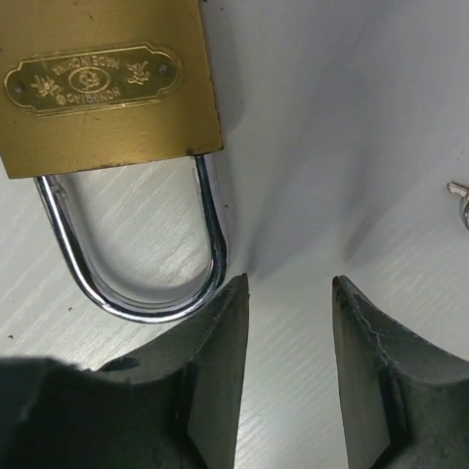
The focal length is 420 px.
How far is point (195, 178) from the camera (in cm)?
14.2
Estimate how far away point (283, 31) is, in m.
0.13
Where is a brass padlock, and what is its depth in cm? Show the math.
Pixel: (90, 67)
Opposite edges: (5, 169), (220, 131)
Size in the image = sqrt((220 - 5)^2 + (169 - 131)^2) = 218 px
Real size: about 6.4 cm
Depth = focal length * real size / size in the image = 420 * 6.4 / 218 = 12.3 cm
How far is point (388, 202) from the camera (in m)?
0.15
